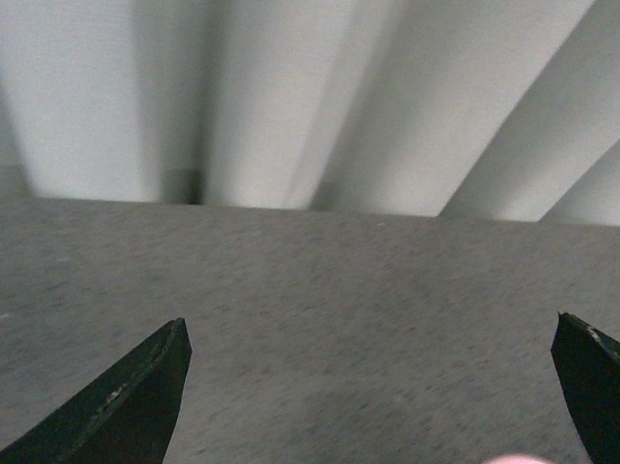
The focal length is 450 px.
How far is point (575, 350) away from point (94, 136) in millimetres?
309

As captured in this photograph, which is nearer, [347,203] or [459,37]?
[459,37]

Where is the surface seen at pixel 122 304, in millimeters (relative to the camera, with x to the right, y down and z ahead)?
(-125, 49, 302)

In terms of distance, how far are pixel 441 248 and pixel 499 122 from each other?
12.9 cm

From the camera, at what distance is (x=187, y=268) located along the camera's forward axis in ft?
1.102

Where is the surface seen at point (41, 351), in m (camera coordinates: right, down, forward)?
(-0.159, 0.071, 0.268)

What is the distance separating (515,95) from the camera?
0.350 metres

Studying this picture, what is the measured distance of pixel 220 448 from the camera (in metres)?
0.261

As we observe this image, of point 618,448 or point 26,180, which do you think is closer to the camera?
point 618,448

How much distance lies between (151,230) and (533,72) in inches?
12.36

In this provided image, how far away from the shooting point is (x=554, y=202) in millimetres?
502

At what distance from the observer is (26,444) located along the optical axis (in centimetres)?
6.4

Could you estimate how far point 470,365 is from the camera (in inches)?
13.76

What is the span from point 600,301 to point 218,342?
15.42 inches

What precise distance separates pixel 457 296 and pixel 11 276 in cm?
34.2

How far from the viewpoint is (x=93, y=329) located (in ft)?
0.937

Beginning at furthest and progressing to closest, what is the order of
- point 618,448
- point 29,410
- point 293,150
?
point 293,150
point 29,410
point 618,448

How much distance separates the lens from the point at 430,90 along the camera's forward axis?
0.363m

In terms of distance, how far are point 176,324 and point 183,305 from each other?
23.0 centimetres

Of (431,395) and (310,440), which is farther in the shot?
(431,395)

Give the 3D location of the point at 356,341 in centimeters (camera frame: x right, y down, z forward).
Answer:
(3.5, 8.3, 33.6)

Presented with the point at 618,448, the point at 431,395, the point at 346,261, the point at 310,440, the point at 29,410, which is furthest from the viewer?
the point at 346,261

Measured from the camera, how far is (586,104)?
39.5 cm
